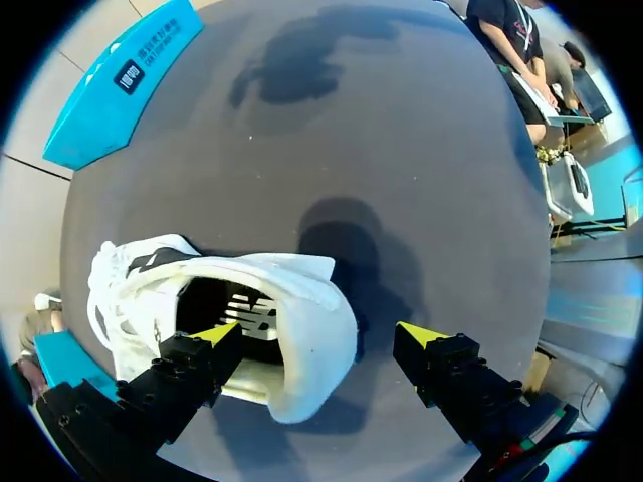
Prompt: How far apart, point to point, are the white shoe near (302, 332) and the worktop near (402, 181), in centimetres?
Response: 16.2 cm.

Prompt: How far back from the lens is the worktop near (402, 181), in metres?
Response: 0.179 m.

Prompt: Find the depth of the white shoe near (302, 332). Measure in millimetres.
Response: 73 mm.

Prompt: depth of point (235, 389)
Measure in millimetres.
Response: 89 mm.

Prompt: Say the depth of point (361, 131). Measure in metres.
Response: 0.185 m.

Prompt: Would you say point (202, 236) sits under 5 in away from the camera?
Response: No.

